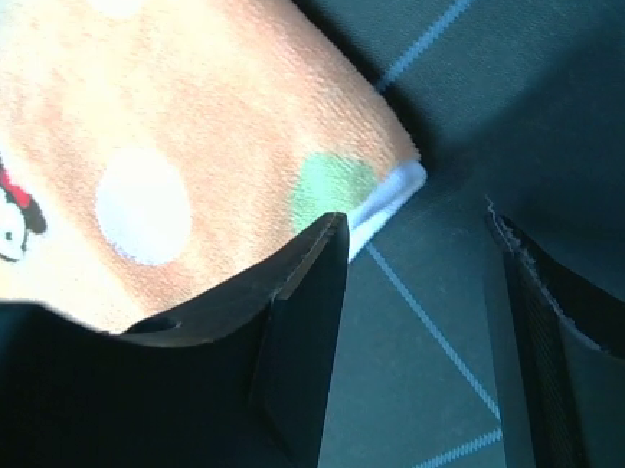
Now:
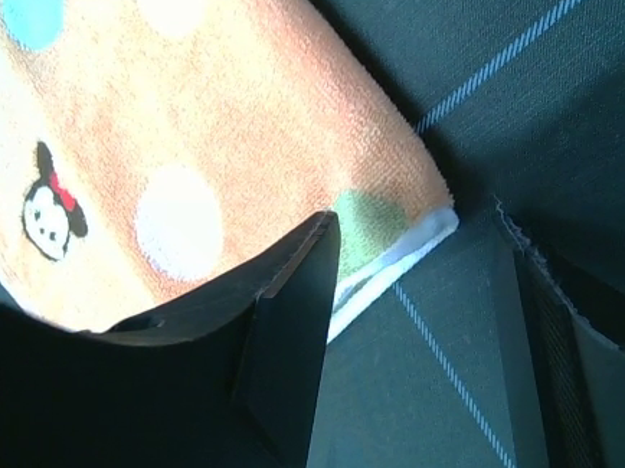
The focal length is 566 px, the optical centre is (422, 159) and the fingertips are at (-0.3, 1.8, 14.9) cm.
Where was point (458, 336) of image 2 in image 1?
[434, 288]
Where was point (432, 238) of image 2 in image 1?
[401, 193]
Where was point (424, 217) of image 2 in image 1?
[392, 173]
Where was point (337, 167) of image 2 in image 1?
[302, 132]
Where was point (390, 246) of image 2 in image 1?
[361, 205]
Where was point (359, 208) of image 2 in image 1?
[327, 170]
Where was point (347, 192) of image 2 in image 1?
[314, 155]
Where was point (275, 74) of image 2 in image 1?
[230, 43]
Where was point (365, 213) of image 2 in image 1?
[333, 175]
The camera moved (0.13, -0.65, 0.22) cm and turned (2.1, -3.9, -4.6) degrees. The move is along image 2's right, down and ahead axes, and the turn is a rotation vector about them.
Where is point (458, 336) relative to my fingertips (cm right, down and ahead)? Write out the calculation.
In image 1: (434, 288)
Lens distortion: small
Without the rotation = (434, 288) rotated by (-2.1, 3.9, 4.6) degrees = (462, 313)
Shift in y = 313 - 336 = -23 px
Pixels from centre = 313 - 159 = 154 px
Depth = (focal length * move down - pixels from centre * move ahead) / shift = (566 * (-0.65) - 154 * 0.22) / (-23) = (-367.9 - 33.88) / (-23) = -401.78 / (-23) = 17.5 cm
Right of the camera = (x - centre x) * depth / focal length = (458 - 422) * 17.5 / 566 = 1.1 cm
Down from the camera = (y - centre y) * depth / focal length = (336 - 159) * 17.5 / 566 = 5.5 cm
From the fingertips = (right, down, depth) - fingertips = (1.1, 5.5, 17.5) - (-0.3, 1.8, 14.9) = (1.4, 3.7, 2.6) cm
Would closing now pinch that exact spot? no
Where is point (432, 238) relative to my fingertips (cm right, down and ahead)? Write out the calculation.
In image 1: (401, 193)
Lens distortion: small
Without the rotation = (401, 193) rotated by (-2.1, 3.9, 4.6) degrees = (436, 214)
Shift in y = 214 - 238 = -24 px
Pixels from centre = 214 - 159 = 55 px
Depth = (focal length * move down - pixels from centre * move ahead) / shift = (566 * (-0.65) - 55 * 0.22) / (-24) = (-367.9 - 12.1) / (-24) = -380 / (-24) = 15.8 cm
Right of the camera = (x - centre x) * depth / focal length = (432 - 422) * 15.8 / 566 = 0.3 cm
Down from the camera = (y - centre y) * depth / focal length = (238 - 159) * 15.8 / 566 = 2.2 cm
From the fingertips = (right, down, depth) - fingertips = (0.3, 2.2, 15.8) - (-0.3, 1.8, 14.9) = (0.6, 0.4, 0.9) cm
Would closing now pinch that exact spot? yes
